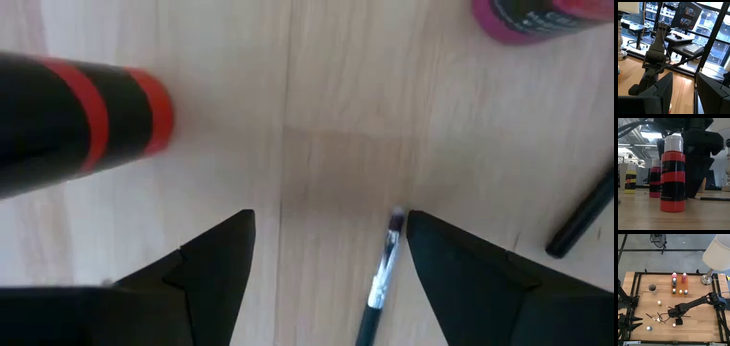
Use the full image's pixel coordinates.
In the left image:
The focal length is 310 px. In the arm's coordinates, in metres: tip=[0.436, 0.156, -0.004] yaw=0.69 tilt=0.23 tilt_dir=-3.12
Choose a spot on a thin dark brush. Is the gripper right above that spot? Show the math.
Thin dark brush: pixel (380, 283)
Spot straight below the gripper: (337, 217)
Error right in the image ~ 0.017 m
Error up in the image ~ -0.024 m
Image right, in the arm's axes = (cos(yaw), sin(yaw)) = (cos(0.69), sin(0.69)) = (0.771, 0.637)
Image up, in the arm's axes = (-sin(yaw), cos(yaw)) = (-0.637, 0.771)
Move = error right * image right + error up * image up = 0.017 * (0.771, 0.637) + (-0.024) * (-0.637, 0.771) = (0.028, -0.008) m
Goal = tip + move = (0.436, 0.156) + (0.028, -0.008) = (0.464, 0.148) m
Distance to move = sqrt(0.028**2 + (-0.008)**2) = 0.029 m
Lined up (within 0.02 m)? 0.029 >= 0.02, so no
